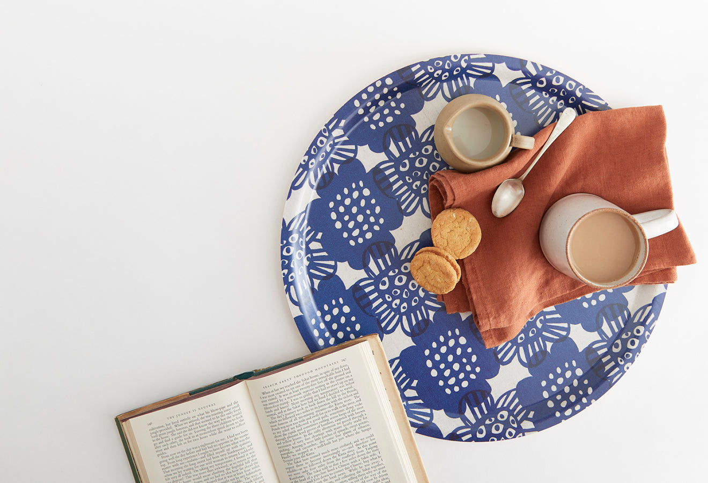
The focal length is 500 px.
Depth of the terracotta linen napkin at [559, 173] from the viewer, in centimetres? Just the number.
48.5
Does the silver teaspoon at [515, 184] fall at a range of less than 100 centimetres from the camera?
Yes
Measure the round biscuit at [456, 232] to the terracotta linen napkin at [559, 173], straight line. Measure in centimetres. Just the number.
11.4
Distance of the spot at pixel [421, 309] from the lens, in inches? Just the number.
20.6
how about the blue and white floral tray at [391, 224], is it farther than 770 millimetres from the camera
No
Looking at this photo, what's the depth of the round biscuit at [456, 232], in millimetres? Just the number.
489
